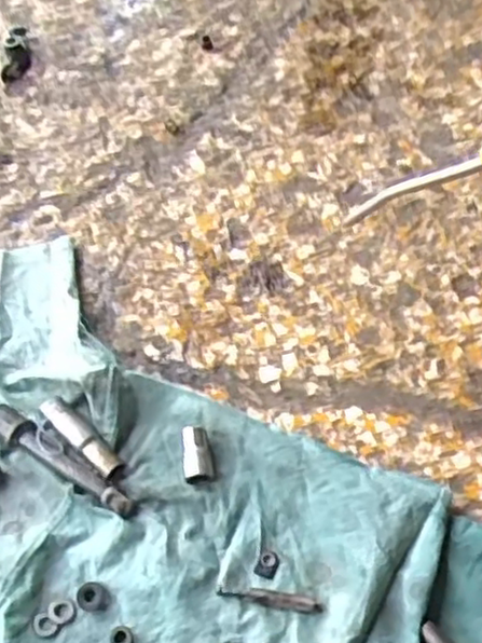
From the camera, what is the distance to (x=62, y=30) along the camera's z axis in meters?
0.78

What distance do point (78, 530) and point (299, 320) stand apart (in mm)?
234

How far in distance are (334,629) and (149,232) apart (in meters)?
0.36

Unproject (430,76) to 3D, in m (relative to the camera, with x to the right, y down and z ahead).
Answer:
(0.173, -0.218, 0.727)

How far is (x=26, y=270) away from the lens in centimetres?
65.1

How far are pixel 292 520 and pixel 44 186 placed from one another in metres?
0.37

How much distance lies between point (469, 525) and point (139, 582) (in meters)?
0.23

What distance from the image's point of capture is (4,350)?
61.5 centimetres

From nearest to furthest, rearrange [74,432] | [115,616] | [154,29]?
[115,616], [74,432], [154,29]

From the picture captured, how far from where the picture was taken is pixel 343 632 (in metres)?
0.47

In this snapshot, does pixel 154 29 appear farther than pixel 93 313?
Yes

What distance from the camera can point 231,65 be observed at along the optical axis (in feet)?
2.46

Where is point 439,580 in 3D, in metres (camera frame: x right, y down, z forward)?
(0.134, 0.175, 0.488)

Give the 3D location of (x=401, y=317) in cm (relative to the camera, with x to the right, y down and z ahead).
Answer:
(12.7, -0.1, 60.3)

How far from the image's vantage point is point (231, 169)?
0.69 metres

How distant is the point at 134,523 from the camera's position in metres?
0.53

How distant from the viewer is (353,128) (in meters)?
0.70

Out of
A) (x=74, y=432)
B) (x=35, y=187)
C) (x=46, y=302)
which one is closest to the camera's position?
(x=74, y=432)

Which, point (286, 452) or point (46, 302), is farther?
point (46, 302)

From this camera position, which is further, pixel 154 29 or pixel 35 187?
pixel 154 29

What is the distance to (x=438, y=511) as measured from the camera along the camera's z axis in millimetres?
507

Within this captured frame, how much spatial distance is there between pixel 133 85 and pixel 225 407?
1.111 ft

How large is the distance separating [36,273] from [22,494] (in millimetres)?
190
